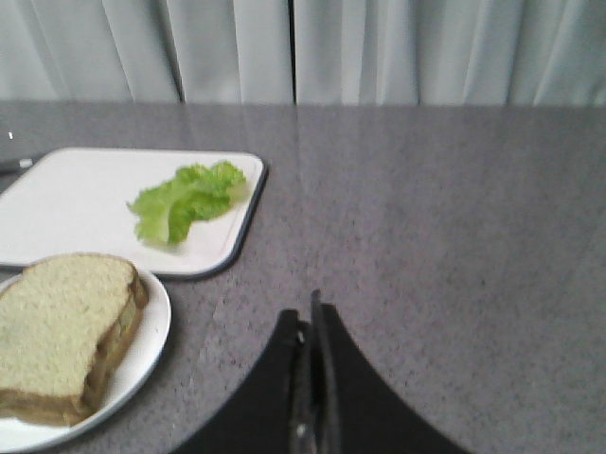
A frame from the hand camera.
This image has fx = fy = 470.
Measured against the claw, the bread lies left.
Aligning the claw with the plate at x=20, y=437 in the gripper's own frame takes 19.3 centimetres left and 18.1 centimetres down.
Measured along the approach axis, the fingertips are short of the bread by 21.5 centimetres.
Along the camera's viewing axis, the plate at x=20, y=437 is 31.7 centimetres out.
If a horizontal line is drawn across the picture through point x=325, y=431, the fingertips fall above it.
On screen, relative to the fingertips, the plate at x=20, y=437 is lower.
